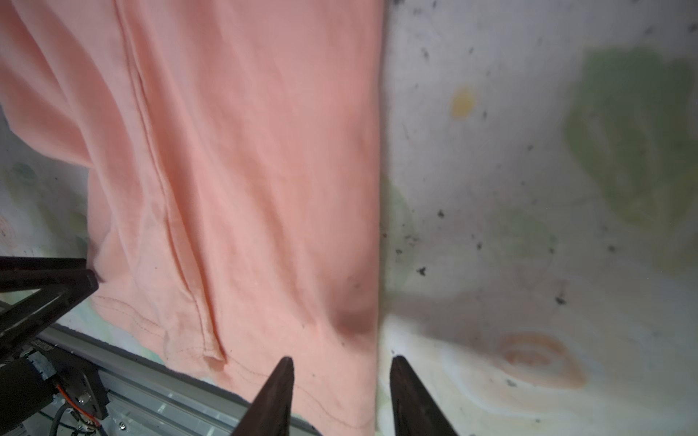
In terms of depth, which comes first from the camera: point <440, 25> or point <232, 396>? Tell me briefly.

That would be point <440, 25>.

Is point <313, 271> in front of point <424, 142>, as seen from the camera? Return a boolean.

False

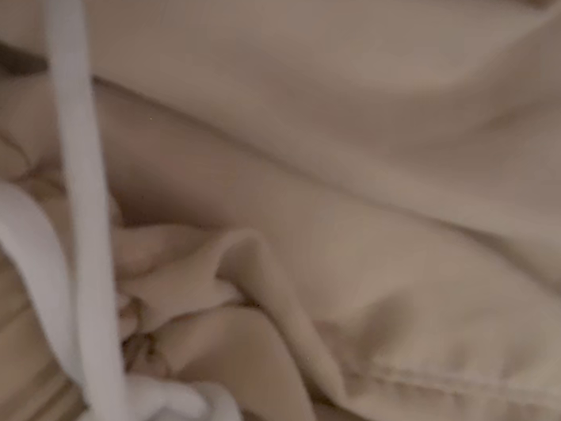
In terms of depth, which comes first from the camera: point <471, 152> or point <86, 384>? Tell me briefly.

That would be point <86, 384>.

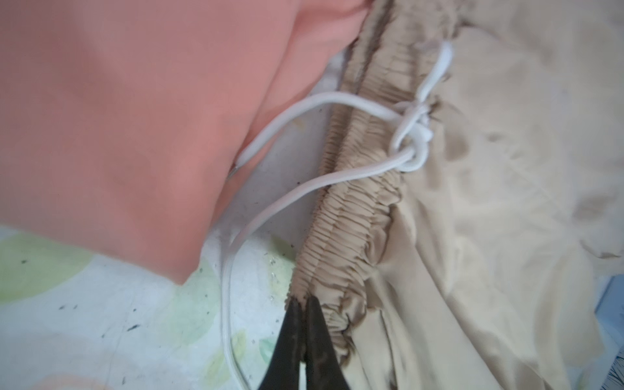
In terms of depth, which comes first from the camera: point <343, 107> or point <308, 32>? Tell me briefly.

That would be point <308, 32>.

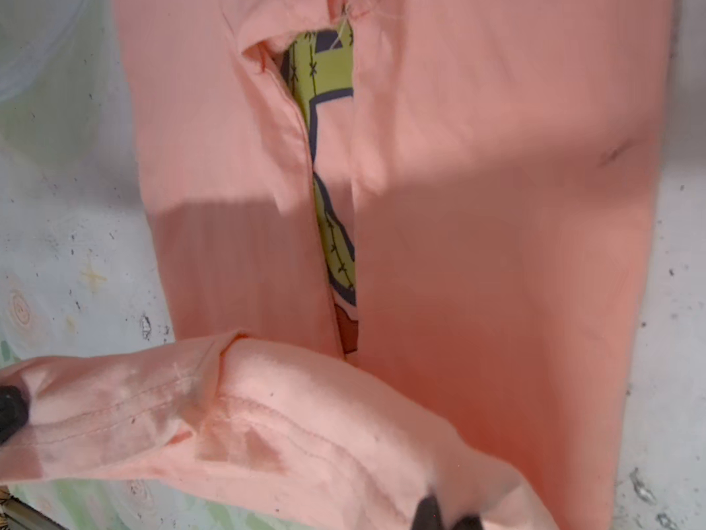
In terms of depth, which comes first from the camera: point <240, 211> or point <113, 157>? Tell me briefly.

That would be point <240, 211>.

